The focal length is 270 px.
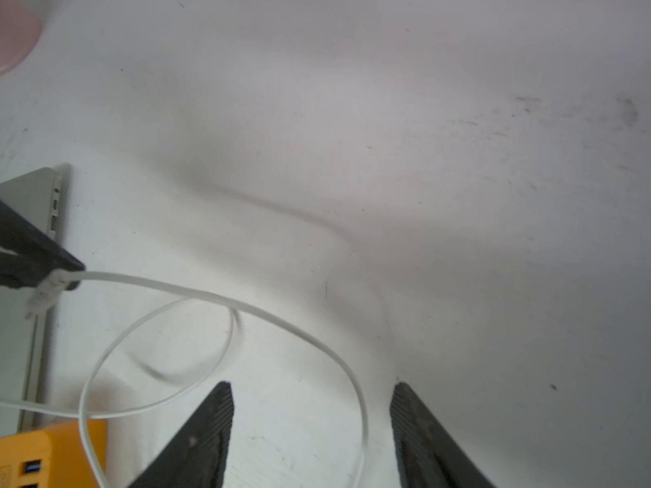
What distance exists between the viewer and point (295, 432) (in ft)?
0.500

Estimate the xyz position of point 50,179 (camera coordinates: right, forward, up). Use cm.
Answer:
(-23.5, 21.3, 5.1)

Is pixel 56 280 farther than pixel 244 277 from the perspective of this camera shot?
No

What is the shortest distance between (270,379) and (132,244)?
0.462 ft

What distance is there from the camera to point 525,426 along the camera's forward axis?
5.76 inches

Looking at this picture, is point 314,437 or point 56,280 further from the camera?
point 314,437

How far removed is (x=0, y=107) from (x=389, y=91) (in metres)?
0.407

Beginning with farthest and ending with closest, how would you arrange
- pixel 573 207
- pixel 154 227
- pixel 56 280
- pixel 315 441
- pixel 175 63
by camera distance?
1. pixel 175 63
2. pixel 154 227
3. pixel 573 207
4. pixel 315 441
5. pixel 56 280

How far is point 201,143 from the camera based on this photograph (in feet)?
0.714

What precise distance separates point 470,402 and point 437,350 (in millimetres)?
27

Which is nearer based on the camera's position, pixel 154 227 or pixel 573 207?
pixel 573 207

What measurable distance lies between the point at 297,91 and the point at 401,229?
13.6 cm

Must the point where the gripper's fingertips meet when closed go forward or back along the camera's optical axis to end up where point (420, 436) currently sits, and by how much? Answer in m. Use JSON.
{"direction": "back", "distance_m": 0.018}

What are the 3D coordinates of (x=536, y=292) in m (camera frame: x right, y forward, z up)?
(0.117, 0.164, -0.025)

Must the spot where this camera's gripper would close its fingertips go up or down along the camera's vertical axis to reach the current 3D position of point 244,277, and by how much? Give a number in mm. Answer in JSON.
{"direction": "up", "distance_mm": 29}

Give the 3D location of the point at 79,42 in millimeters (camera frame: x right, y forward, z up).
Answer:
(-272, 279, 208)

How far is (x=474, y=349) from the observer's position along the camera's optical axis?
0.158m

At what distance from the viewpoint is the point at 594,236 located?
0.171 metres

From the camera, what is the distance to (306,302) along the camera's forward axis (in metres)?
0.172

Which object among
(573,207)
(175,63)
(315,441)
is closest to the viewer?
(315,441)

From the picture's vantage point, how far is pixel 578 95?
0.651ft

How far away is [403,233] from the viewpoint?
180mm

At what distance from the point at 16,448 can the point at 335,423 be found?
0.545 feet

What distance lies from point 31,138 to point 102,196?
0.411ft

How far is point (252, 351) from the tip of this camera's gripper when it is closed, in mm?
82

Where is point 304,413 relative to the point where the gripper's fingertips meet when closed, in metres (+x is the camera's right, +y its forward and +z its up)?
(-0.005, 0.060, -0.039)

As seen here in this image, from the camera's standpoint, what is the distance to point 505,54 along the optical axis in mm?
214
